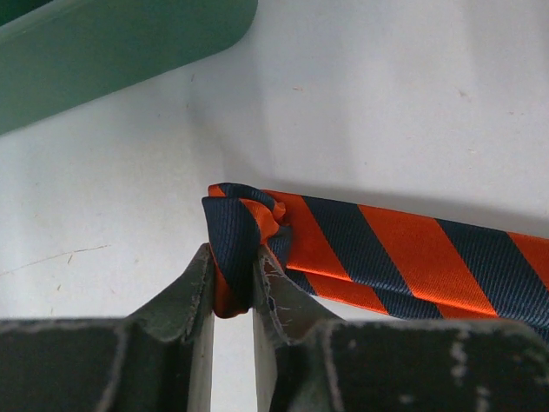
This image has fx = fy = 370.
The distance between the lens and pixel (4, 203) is 23 centimeters.
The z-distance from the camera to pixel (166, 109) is 20 centimeters.
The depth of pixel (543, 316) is 15 centimeters.
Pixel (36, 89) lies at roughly 17 centimeters from the camera.
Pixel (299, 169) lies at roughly 18 centimeters from the camera.
